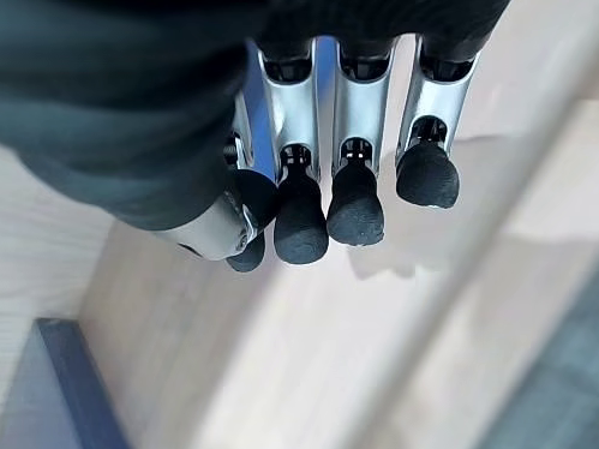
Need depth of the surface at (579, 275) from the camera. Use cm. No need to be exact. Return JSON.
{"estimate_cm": 49}

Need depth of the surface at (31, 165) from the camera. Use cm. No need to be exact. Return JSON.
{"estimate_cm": 6}

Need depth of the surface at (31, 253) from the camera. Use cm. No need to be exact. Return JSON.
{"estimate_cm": 36}

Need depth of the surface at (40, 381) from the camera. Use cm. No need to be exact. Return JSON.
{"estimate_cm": 38}

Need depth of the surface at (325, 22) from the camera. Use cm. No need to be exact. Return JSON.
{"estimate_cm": 7}

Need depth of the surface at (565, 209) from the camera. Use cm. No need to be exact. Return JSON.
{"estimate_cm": 51}

